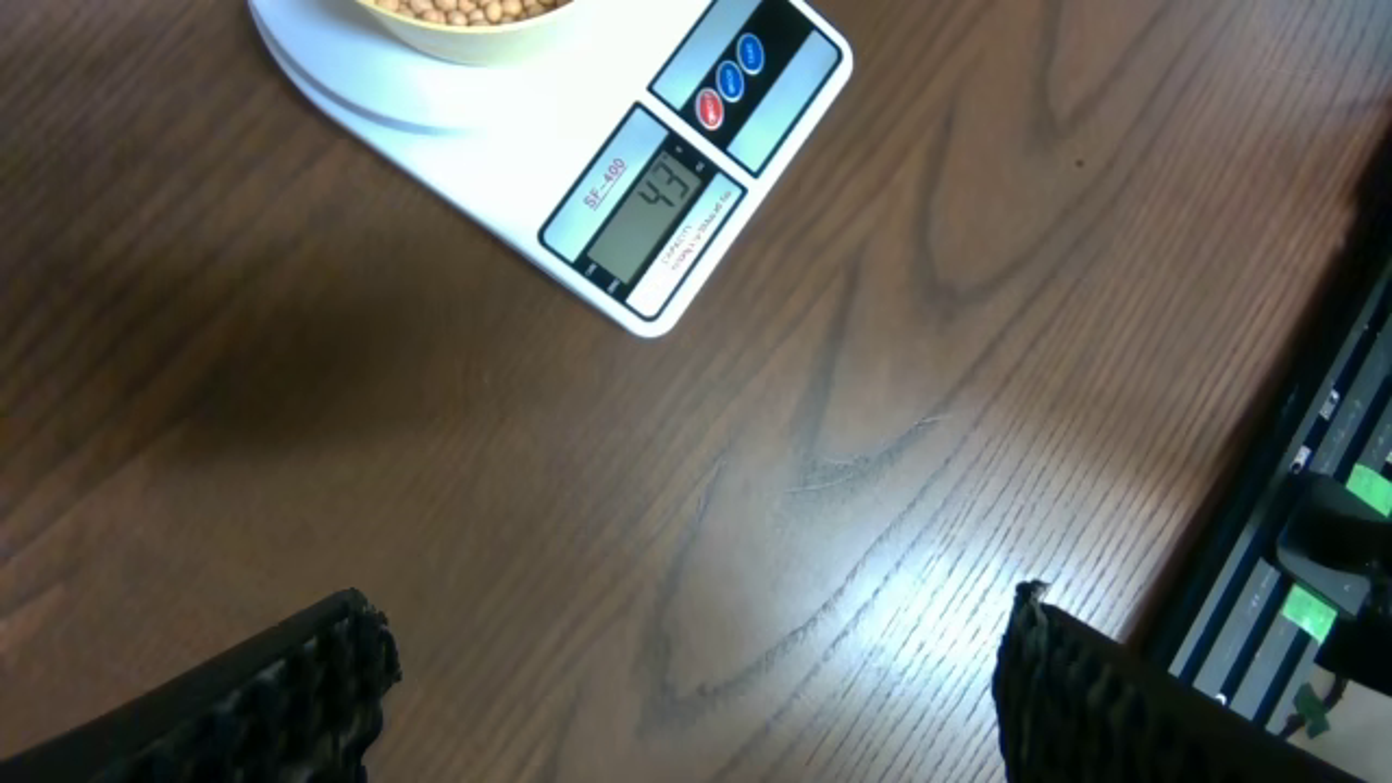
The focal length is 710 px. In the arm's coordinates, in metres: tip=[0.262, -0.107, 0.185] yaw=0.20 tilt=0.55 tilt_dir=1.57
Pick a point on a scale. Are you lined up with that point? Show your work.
Scale: at (436, 98)
Spot straight below the gripper: (640, 512)
Gap right in the picture ≈ -0.077 m
Gap up in the picture ≈ 0.149 m
Picture right, in the arm's axes = (cos(yaw), sin(yaw)) = (cos(0.20), sin(0.20)) = (0.980, 0.199)
Picture up, in the arm's axes = (-sin(yaw), cos(yaw)) = (-0.199, 0.980)
Move = gap right × picture right + gap up × picture up = -0.077 × (0.980, 0.199) + 0.149 × (-0.199, 0.980) = (-0.105, 0.131) m
Goal = tip + move = (0.262, -0.107) + (-0.105, 0.131) = (0.157, 0.024) m
Length of the move = √((-0.105)² + 0.131²) = 0.168 m
Lined up (within 0.02 m)? 0.168 ≥ 0.02, so no
